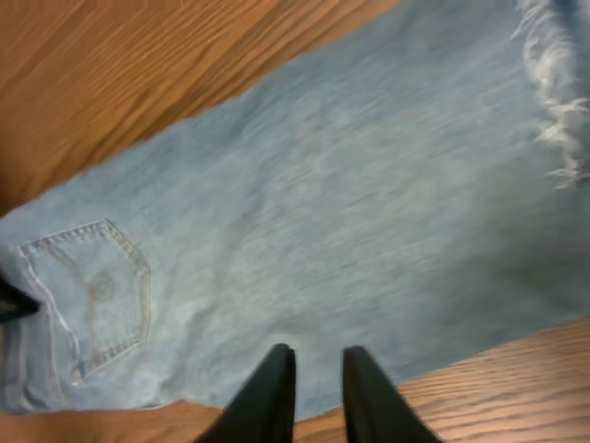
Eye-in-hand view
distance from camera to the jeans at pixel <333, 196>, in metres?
about 0.262 metres
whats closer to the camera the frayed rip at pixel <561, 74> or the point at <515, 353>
the frayed rip at pixel <561, 74>
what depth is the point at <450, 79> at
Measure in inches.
about 8.5 inches
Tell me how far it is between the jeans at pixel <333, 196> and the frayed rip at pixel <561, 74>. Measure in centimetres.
about 14.1 centimetres
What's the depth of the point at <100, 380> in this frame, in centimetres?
about 38.5 centimetres
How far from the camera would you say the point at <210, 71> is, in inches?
about 11.5 inches
